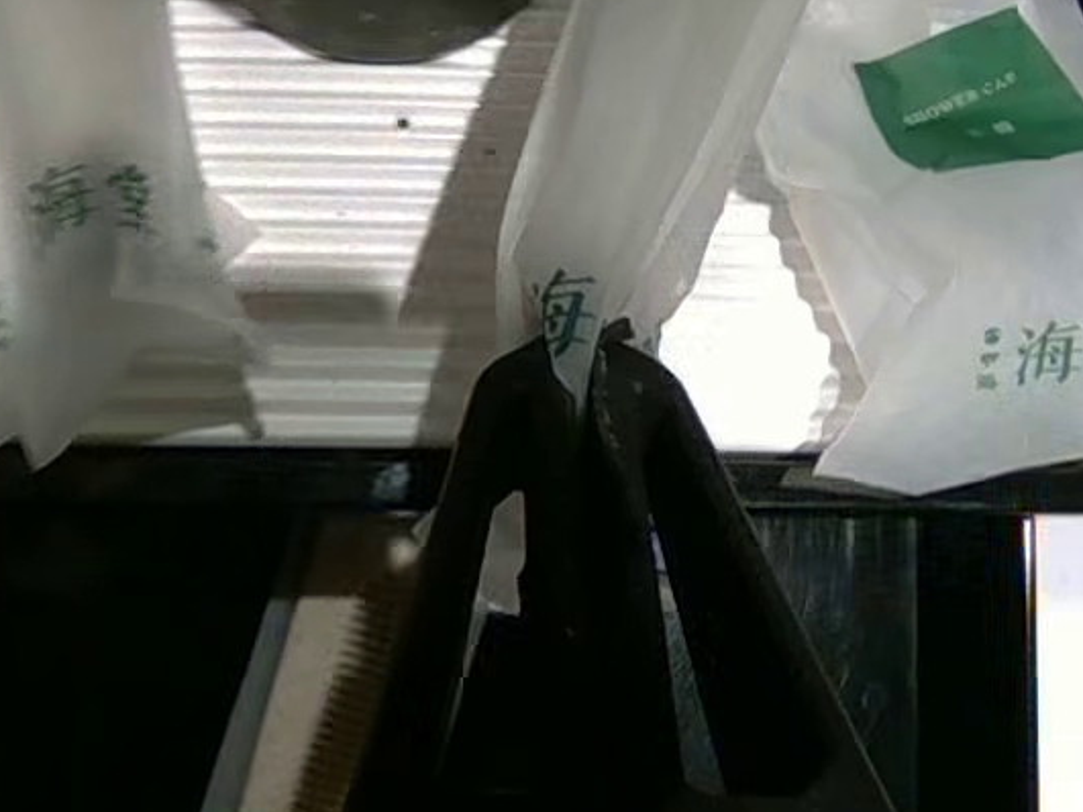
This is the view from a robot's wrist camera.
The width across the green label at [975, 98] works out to 1.1 inches.
